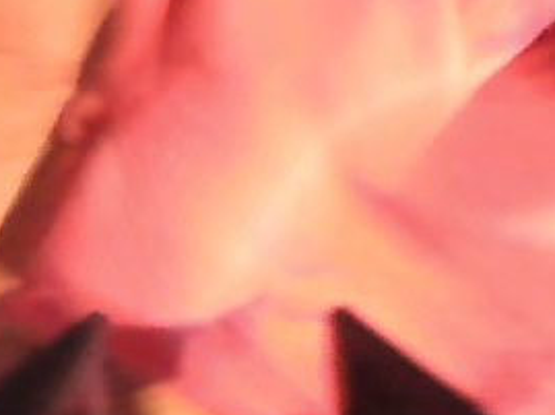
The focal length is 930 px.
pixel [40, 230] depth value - 18.9 cm
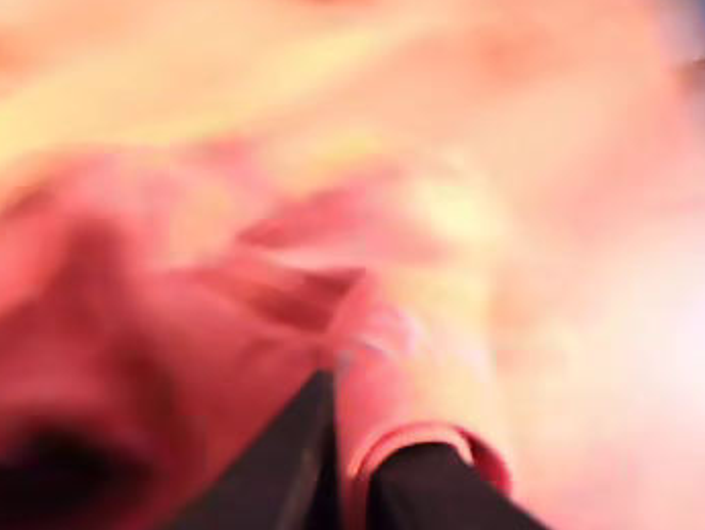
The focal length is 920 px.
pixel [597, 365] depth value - 43.5 cm
